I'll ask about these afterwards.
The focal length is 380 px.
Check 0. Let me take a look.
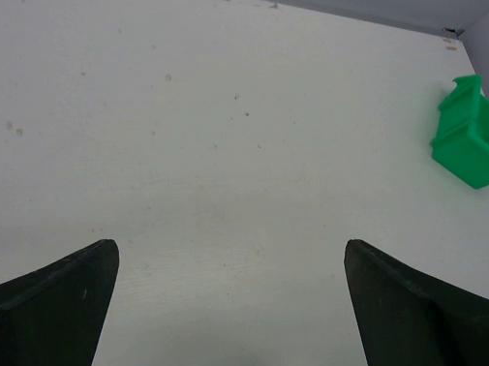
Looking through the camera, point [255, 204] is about 45 cm away.
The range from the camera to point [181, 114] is 46 cm.
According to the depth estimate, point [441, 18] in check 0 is 79 cm from the camera.
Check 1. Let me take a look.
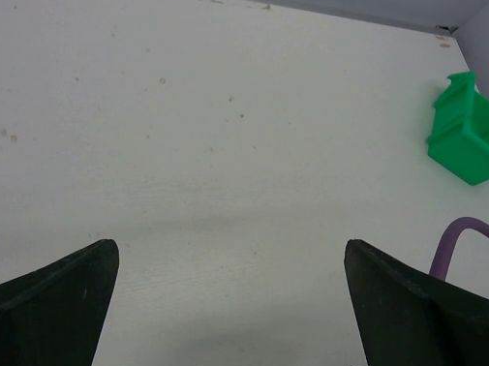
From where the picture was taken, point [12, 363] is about 8 cm away.
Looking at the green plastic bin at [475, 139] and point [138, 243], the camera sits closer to point [138, 243].
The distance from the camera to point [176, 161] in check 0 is 44 cm.
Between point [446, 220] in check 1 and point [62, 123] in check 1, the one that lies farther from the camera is point [446, 220] in check 1.
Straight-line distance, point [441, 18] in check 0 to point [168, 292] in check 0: 78 cm.
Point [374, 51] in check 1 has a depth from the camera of 67 cm.
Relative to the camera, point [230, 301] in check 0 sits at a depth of 40 cm.
